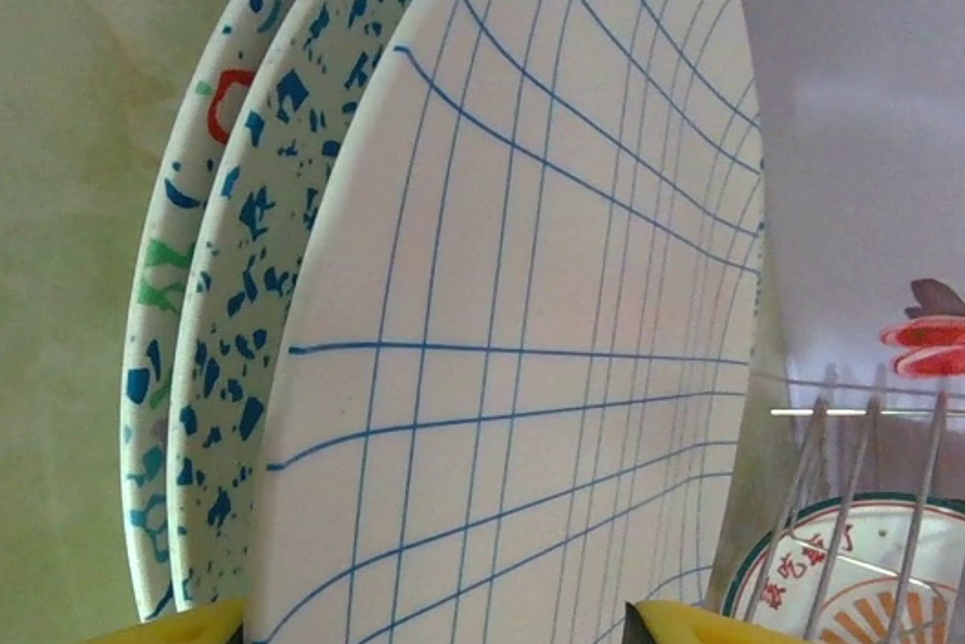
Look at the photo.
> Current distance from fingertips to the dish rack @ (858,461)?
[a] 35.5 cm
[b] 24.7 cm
a
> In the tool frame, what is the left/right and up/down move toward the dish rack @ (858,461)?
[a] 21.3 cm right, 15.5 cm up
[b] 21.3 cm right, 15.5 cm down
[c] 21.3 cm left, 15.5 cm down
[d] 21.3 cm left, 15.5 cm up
b
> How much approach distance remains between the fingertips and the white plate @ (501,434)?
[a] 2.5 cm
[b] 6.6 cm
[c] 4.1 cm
c
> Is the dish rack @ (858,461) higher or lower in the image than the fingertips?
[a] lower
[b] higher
b
